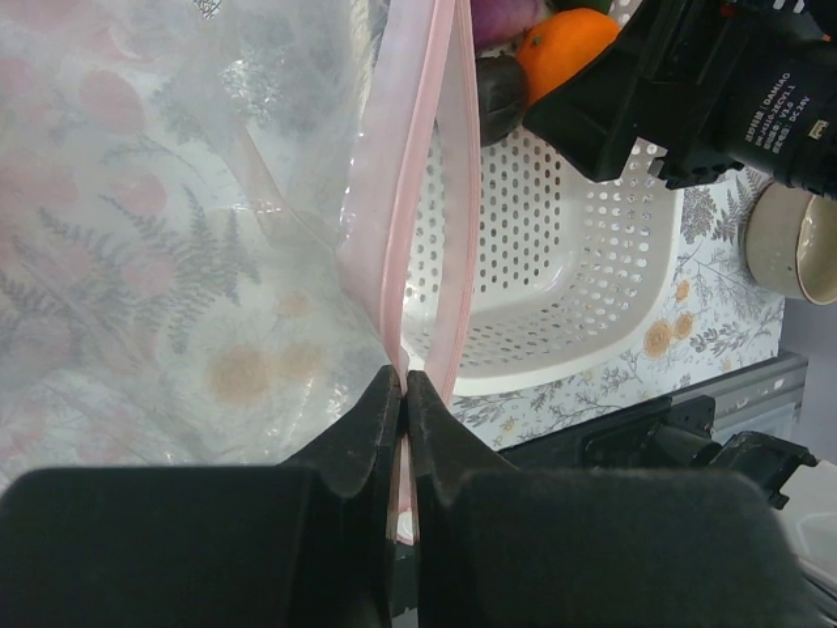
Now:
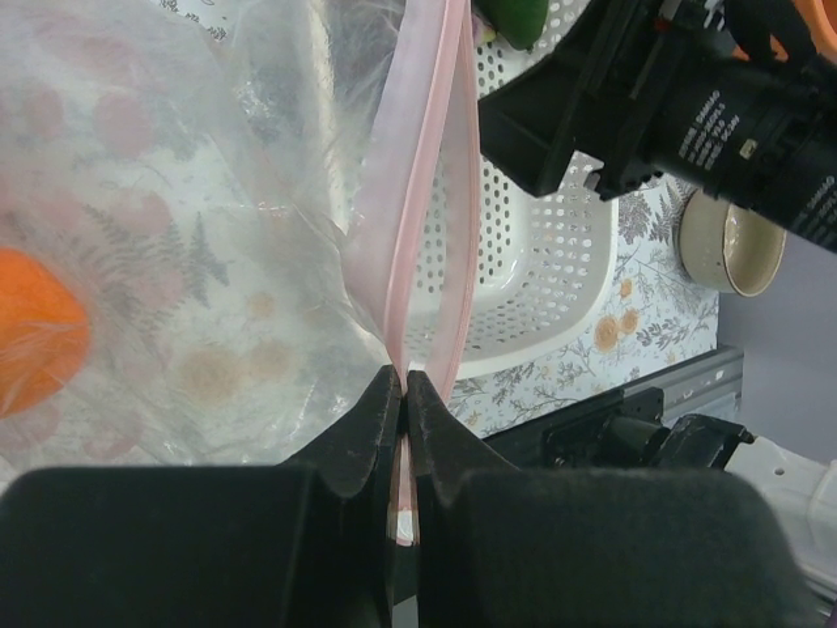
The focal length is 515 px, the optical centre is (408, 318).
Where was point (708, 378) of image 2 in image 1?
[765, 387]
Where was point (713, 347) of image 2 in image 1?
[774, 354]
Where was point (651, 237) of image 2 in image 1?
[715, 236]
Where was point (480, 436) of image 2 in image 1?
[514, 441]
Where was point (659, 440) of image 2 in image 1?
[709, 455]
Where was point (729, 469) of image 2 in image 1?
[785, 497]
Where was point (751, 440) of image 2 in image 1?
[813, 463]
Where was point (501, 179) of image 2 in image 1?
[553, 173]
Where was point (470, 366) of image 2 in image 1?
[508, 380]
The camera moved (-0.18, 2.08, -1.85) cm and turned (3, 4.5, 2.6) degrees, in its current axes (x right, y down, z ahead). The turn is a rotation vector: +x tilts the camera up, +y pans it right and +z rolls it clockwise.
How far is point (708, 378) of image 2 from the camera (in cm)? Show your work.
Same point in image 1: (765, 387)
Lens distortion: small
Corrected for the turn = (765, 387) rotated by (-3, -4.5, -2.6) degrees = (714, 396)
Disparity in y = 396 - 378 = 18 px
Pixels from centre = 396 - 318 = 78 px
Depth = (focal length · move down - pixels from centre · move ahead) / disparity = (515 · 2.08 - 78 · (-1.85)) / 18 = (1071.2 - (-144.3)) / 18 = 1215.5 / 18 = 67.5 cm
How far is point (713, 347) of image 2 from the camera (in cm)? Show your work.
Same point in image 1: (774, 354)
Lens distortion: small
Corrected for the turn = (774, 354) rotated by (-3, -4.5, -2.6) degrees = (719, 364)
Disparity in y = 364 - 347 = 17 px
Pixels from centre = 364 - 318 = 46 px
Depth = (focal length · move down - pixels from centre · move ahead) / disparity = (515 · 2.08 - 46 · (-1.85)) / 17 = (1071.2 - (-85.1)) / 17 = 1156.3 / 17 = 68.0 cm
